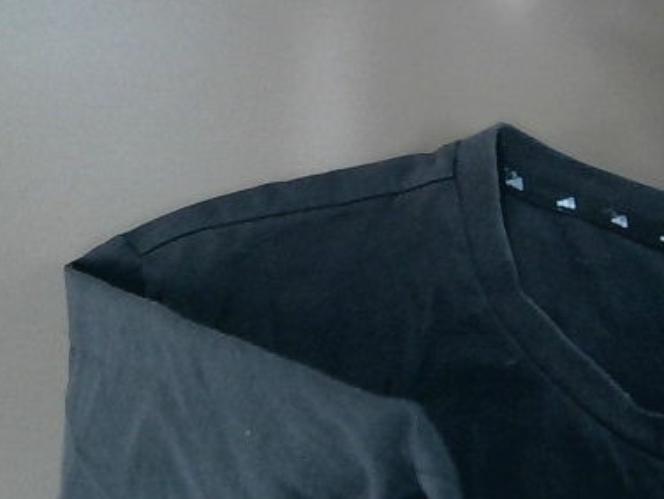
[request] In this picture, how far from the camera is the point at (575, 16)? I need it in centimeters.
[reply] Along the camera's viewing axis, the point at (575, 16) is 33.9 cm out.
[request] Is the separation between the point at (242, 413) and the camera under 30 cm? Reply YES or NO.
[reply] YES
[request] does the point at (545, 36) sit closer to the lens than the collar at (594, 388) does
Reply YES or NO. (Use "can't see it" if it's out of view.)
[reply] NO
